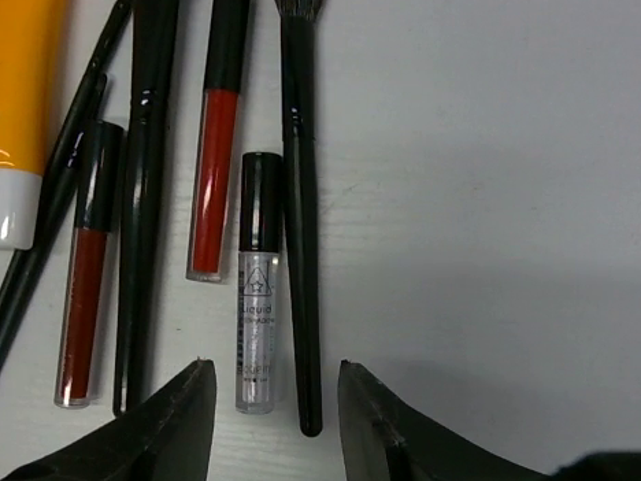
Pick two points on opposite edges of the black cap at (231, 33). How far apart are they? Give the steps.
Real size ≈ 1.2 cm
Opposite edges: (209, 31), (246, 36)
Apparent size = √((246 - 209)² + (36 - 31)²) = 37 px
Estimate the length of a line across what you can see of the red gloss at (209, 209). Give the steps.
Real size ≈ 6.5 cm
Opposite edges: (202, 280), (221, 89)
Apparent size = √((221 - 202)² + (280 - 89)²) = 192 px
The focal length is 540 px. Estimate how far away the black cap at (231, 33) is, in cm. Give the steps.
Distance from the camera = focal length × real size / apparent size = 540 × 1.2 / 37 = 17.5 cm
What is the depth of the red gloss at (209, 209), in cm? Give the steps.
Distance from the camera = focal length × real size / apparent size = 540 × 6.5 / 192 = 18.3 cm
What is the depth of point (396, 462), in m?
0.078
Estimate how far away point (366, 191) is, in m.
0.187
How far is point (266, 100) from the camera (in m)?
0.190
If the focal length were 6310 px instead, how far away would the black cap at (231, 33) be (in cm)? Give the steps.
Distance from the camera = focal length × real size / apparent size = 6310 × 1.2 / 37 = 204.6 cm
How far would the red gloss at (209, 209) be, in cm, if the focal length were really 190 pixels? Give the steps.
Distance from the camera = focal length × real size / apparent size = 190 × 6.5 / 192 = 6.4 cm
